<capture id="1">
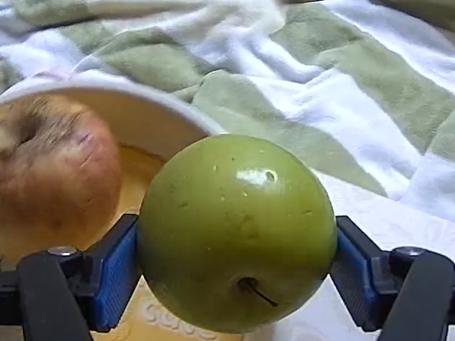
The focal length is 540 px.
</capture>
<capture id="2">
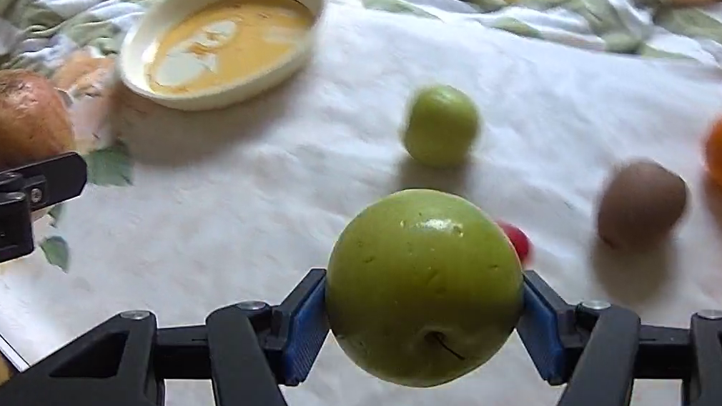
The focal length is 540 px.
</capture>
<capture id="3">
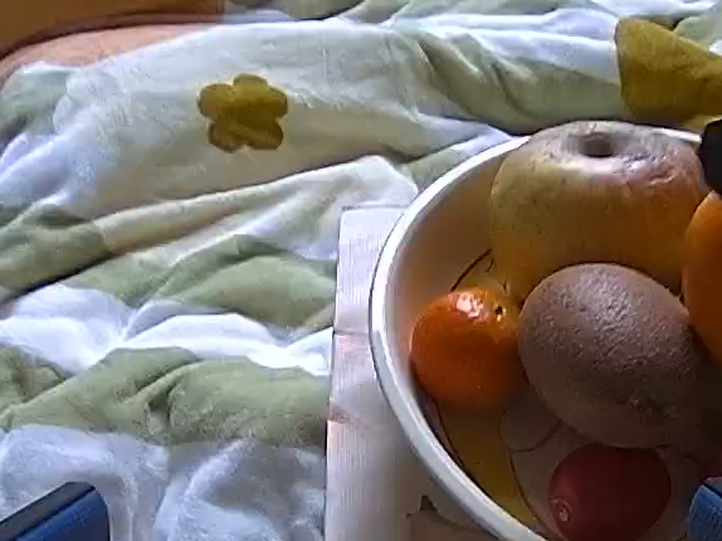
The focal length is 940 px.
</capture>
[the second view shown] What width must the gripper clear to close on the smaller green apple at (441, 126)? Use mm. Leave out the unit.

46

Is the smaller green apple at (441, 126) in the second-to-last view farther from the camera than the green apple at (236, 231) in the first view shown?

yes

